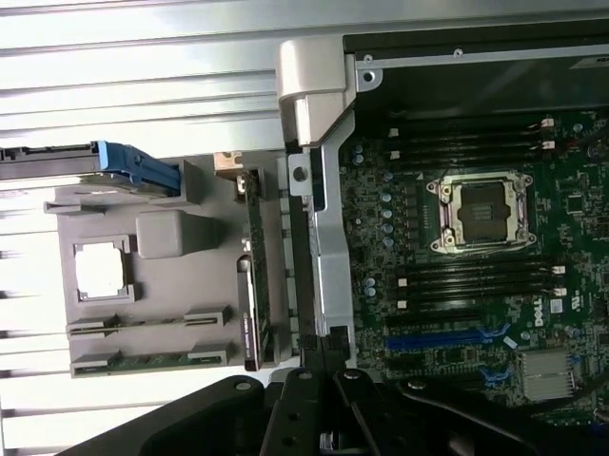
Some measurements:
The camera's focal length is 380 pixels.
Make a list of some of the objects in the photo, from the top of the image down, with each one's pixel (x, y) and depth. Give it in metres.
open computer chassis: [453, 188]; 0.349 m
grey plastic block: [191, 193]; 0.342 m
grey plastic block: [64, 210]; 0.327 m
CPU processor chip: [480, 213]; 0.351 m
grey plastic block: [166, 234]; 0.227 m
green computer motherboard: [479, 248]; 0.352 m
grey component tray: [170, 289]; 0.363 m
grey plastic block: [222, 315]; 0.344 m
grey plastic block: [90, 328]; 0.344 m
grey plastic block: [223, 351]; 0.344 m
grey plastic block: [96, 360]; 0.345 m
silver heatsink: [547, 375]; 0.350 m

